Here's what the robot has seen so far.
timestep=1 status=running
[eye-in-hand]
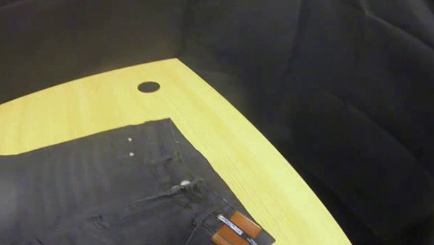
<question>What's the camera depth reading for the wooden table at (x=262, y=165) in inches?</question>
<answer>Roughly 15.4 inches.</answer>
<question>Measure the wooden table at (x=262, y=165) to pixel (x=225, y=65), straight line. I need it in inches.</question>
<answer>About 18.7 inches, straight-line.</answer>
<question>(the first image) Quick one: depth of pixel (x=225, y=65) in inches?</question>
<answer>Pixel (x=225, y=65) sits about 29.9 inches away.</answer>
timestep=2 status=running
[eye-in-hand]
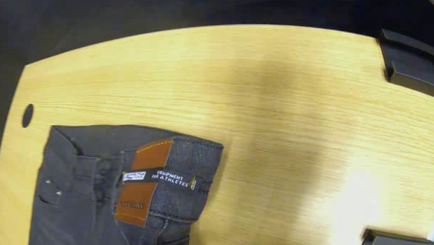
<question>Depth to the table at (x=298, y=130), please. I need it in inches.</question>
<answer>About 7.8 inches.</answer>
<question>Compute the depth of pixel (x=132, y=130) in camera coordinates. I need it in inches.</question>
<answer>Approximately 9.5 inches.</answer>
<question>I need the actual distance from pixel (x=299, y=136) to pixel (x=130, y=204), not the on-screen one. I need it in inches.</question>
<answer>roughly 5.9 inches</answer>
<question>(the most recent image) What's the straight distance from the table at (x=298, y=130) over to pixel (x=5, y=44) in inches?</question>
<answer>Best guess: 24.6 inches.</answer>
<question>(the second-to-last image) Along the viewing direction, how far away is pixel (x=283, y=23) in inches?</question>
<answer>Roughly 26.2 inches.</answer>
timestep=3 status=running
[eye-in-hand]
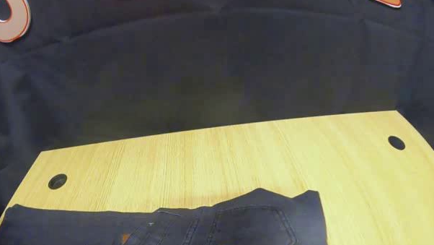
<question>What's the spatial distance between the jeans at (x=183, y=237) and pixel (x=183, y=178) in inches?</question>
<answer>6.4 inches or so.</answer>
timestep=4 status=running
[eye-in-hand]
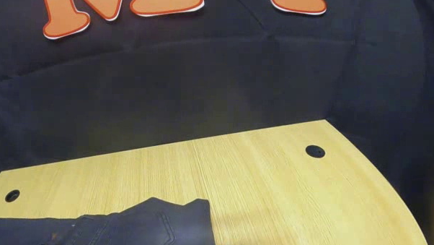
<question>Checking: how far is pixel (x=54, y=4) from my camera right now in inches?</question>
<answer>The depth is 13.6 inches.</answer>
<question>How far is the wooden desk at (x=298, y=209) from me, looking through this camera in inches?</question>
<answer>Close to 16.1 inches.</answer>
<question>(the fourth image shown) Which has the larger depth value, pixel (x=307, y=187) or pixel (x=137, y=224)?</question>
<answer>Pixel (x=307, y=187) is the more distant one.</answer>
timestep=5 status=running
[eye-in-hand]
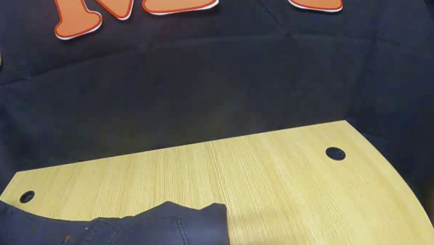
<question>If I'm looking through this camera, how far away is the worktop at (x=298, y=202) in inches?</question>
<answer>16.3 inches.</answer>
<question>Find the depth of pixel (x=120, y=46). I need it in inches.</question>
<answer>Roughly 17.3 inches.</answer>
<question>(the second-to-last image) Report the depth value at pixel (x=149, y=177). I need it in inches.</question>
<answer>Pixel (x=149, y=177) sits about 20.0 inches away.</answer>
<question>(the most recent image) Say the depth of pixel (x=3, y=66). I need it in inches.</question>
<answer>The depth is 15.8 inches.</answer>
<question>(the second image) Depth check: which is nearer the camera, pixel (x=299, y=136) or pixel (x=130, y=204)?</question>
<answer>Pretty sure it's pixel (x=130, y=204).</answer>
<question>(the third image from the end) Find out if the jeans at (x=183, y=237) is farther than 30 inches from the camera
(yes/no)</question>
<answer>No</answer>
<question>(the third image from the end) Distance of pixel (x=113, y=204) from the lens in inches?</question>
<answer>I'd estimate 15.2 inches.</answer>
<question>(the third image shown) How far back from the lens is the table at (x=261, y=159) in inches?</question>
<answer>Estimated at 18.2 inches.</answer>
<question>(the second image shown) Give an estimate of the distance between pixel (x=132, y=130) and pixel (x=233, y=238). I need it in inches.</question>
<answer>Best guess: 6.4 inches.</answer>
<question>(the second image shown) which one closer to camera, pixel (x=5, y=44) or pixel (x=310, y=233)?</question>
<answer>Pixel (x=310, y=233).</answer>
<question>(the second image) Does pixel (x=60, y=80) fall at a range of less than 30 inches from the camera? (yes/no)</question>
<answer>Yes</answer>
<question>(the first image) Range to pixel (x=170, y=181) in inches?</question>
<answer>Around 11.9 inches.</answer>
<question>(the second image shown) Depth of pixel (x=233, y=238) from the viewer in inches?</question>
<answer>I'd say 7.2 inches.</answer>
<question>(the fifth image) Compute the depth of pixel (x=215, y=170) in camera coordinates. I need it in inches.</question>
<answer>The camera is 20.4 inches from pixel (x=215, y=170).</answer>
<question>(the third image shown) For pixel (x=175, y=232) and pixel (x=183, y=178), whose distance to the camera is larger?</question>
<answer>Pixel (x=183, y=178) is more distant.</answer>
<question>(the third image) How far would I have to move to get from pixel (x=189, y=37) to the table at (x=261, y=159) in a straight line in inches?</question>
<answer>About 12.0 inches, straight-line.</answer>
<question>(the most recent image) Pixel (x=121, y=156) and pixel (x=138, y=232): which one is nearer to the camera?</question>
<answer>It's pixel (x=138, y=232).</answer>
